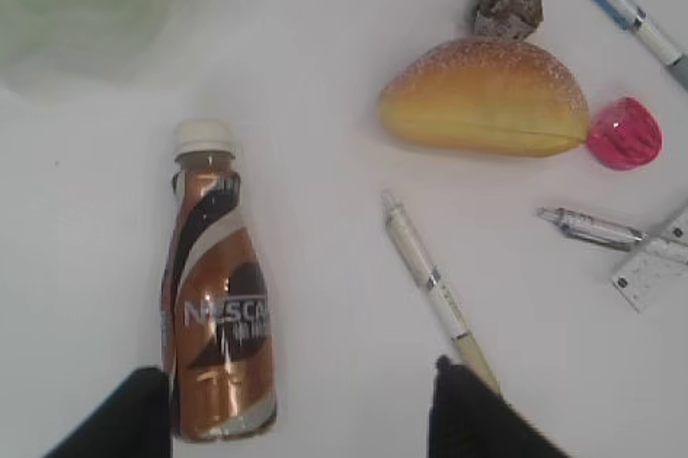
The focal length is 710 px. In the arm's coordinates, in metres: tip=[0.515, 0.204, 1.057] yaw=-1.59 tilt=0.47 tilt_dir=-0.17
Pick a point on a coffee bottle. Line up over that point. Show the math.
Coffee bottle: at (216, 300)
Where the gripper would land: (255, 338)
Error right in the image: about -0.020 m
Error up in the image: about 0.019 m
Image right, in the arm's axes = (cos(yaw), sin(yaw)) = (cos(-1.59), sin(-1.59)) = (-0.019, -1.000)
Image up, in the arm's axes = (-sin(yaw), cos(yaw)) = (1.000, -0.019)
Move = error right * image right + error up * image up = -0.020 * (-0.019, -1.000) + 0.019 * (1.000, -0.019) = (0.019, 0.020) m
Goal = tip + move = (0.515, 0.204) + (0.019, 0.020) = (0.534, 0.224) m
Length of the move = sqrt(0.019^2 + 0.020^2) = 0.028 m
Lined up before moving (within 0.02 m)? 0.028 >= 0.02, so no
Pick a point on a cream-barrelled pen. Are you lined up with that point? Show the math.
Cream-barrelled pen: at (399, 227)
Where the gripper would land: (255, 338)
Error right in the image: about 0.084 m
Error up in the image: about 0.063 m
Image right, in the arm's axes = (cos(yaw), sin(yaw)) = (cos(-1.59), sin(-1.59)) = (-0.019, -1.000)
Image up, in the arm's axes = (-sin(yaw), cos(yaw)) = (1.000, -0.019)
Move = error right * image right + error up * image up = 0.084 * (-0.019, -1.000) + 0.063 * (1.000, -0.019) = (0.061, -0.085) m
Goal = tip + move = (0.515, 0.204) + (0.061, -0.085) = (0.576, 0.119) m
Length of the move = sqrt(0.061^2 + (-0.085)^2) = 0.105 m
Lined up (within 0.02 m)? 0.105 >= 0.02, so no
